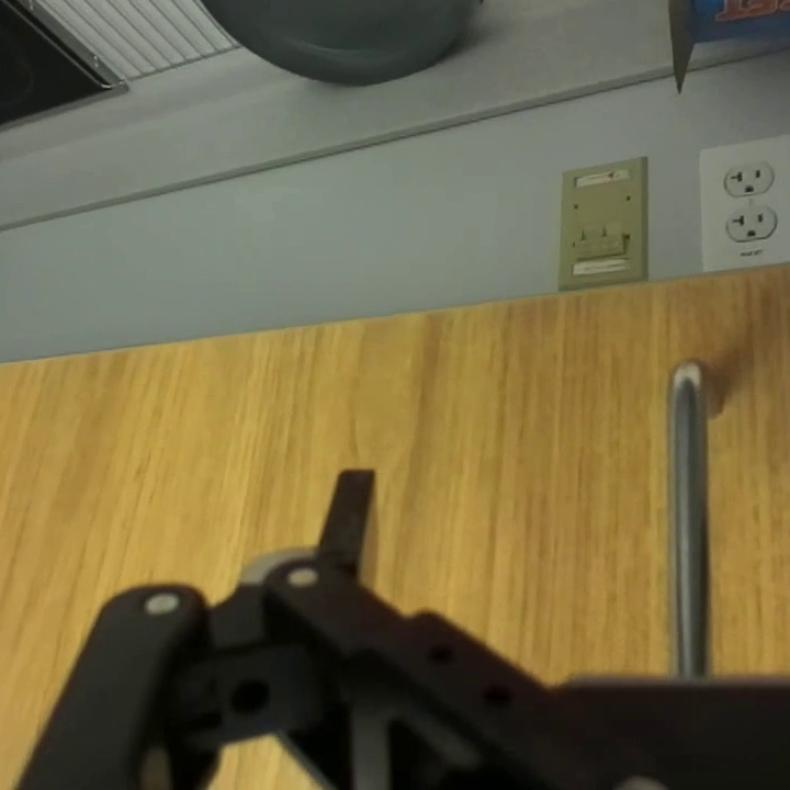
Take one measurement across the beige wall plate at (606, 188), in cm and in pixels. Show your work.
Physical size ≈ 7.0 cm
Edge pixels: (561, 223), (645, 223)
Apparent size = 645 − 561 = 84 px
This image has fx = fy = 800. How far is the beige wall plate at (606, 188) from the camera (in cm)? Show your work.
Depth = focal length × physical size ÷ apparent size = 800 × 7.0 ÷ 84 = 66.7 cm
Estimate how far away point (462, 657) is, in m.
0.091
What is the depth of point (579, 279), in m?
0.662
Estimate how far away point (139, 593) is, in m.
0.109
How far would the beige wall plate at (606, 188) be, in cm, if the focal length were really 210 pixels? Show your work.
Depth = focal length × physical size ÷ apparent size = 210 × 7.0 ÷ 84 = 17.5 cm
